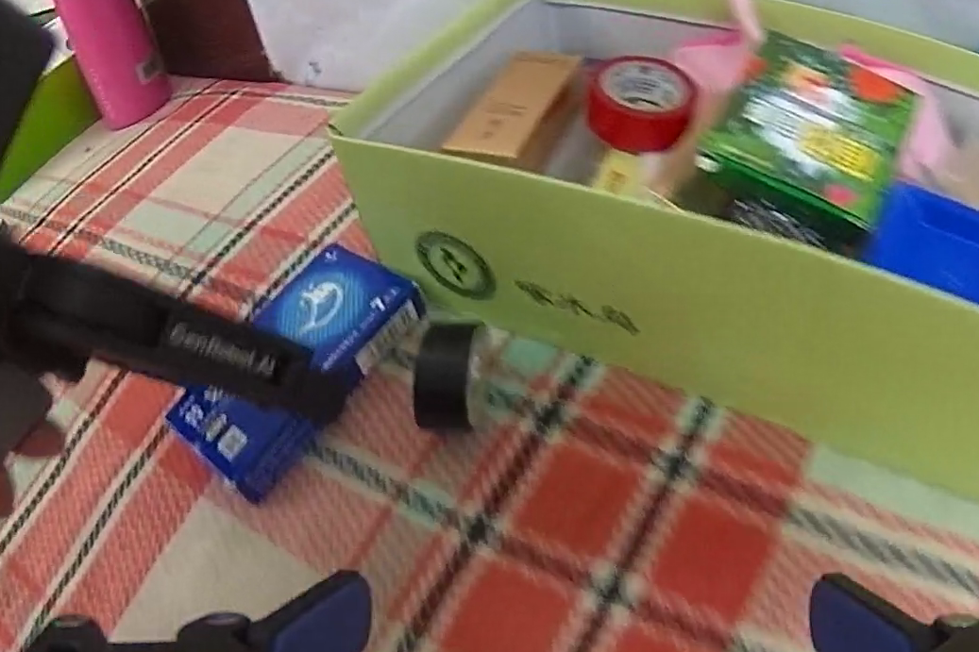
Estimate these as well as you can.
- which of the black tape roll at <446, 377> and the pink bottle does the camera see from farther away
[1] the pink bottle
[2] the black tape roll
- [1] the pink bottle
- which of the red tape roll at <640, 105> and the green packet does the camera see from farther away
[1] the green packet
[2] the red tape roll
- [2] the red tape roll
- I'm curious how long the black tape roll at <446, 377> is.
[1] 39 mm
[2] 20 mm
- [1] 39 mm
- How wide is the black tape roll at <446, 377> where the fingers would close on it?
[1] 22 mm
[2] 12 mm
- [1] 22 mm
